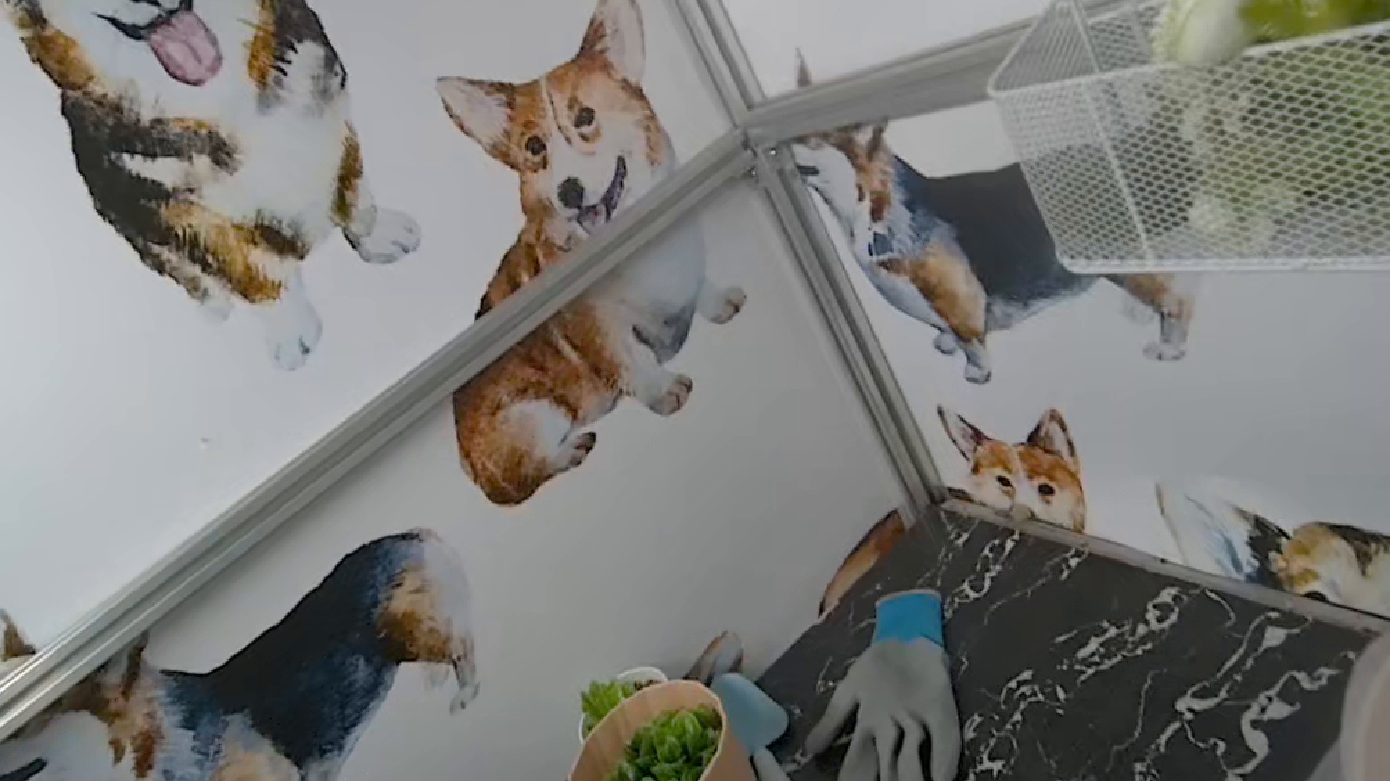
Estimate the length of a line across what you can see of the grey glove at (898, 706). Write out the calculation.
Real span ~ 10.6 cm
Edges: (844, 678), (960, 740)
Span in pixels = sqrt((960 - 844)**2 + (740 - 678)**2) = 132 px
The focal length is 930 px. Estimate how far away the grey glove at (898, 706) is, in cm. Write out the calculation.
Distance from the camera = focal length * real span / span in pixels = 930 * 10.6 / 132 = 74.7 cm
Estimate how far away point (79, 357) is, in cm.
68.2
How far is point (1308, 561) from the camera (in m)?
0.680
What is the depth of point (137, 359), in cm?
69.9
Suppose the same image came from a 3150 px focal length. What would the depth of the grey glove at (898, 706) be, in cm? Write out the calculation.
Distance from the camera = focal length * real span / span in pixels = 3150 * 10.6 / 132 = 253.0 cm
